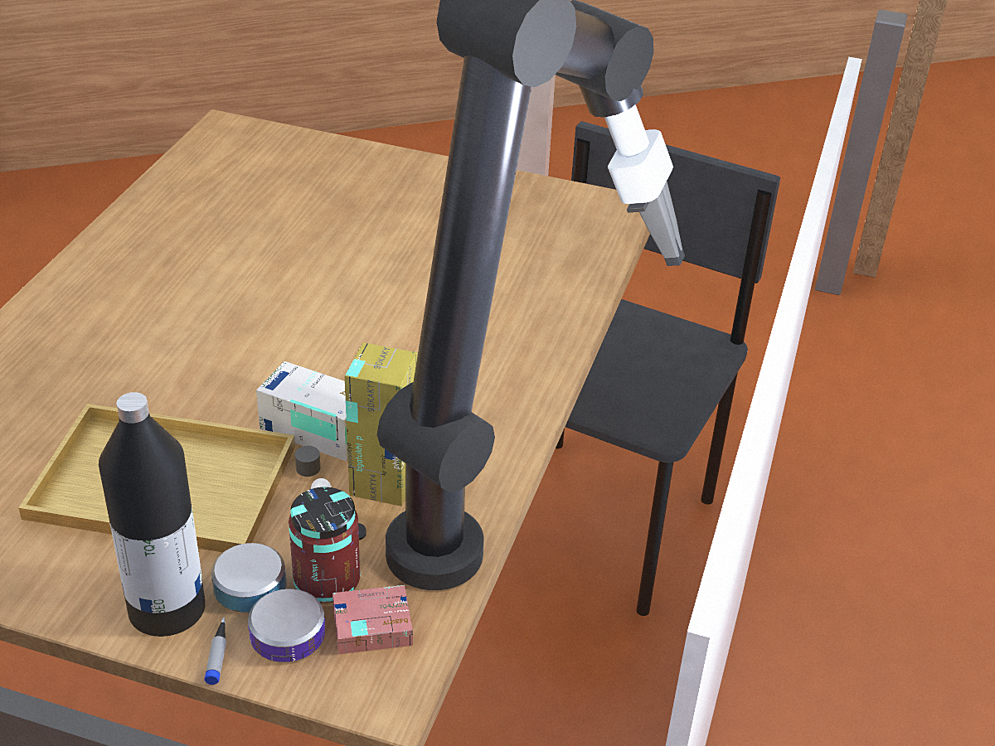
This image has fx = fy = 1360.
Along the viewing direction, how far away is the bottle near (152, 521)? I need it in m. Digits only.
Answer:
1.43
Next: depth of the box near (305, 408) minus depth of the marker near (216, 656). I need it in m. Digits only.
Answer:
0.25
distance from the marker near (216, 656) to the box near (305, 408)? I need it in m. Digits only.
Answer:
0.37
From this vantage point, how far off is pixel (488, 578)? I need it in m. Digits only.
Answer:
1.63
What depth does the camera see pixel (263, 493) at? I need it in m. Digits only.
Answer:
1.70
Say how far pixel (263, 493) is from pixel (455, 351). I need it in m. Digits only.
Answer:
0.40
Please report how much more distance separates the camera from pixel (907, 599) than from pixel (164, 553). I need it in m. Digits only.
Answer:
1.43
